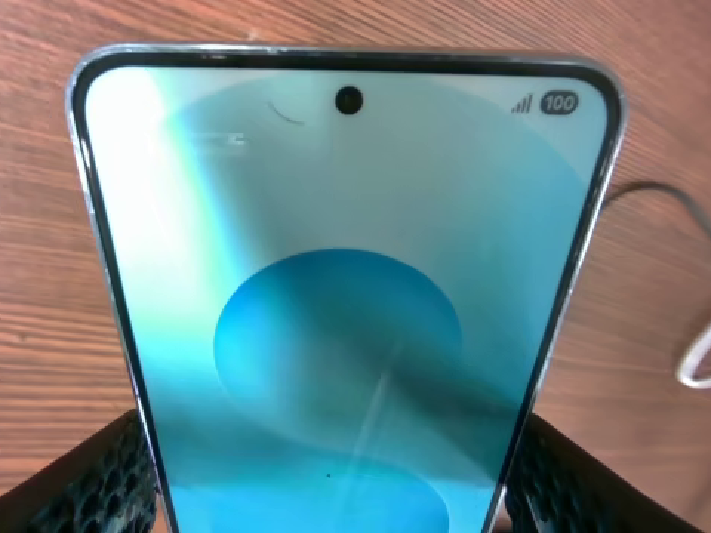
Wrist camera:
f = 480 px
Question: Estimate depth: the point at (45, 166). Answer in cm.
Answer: 17.4

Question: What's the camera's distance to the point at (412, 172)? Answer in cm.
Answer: 6.3

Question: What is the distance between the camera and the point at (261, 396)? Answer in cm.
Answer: 7.8

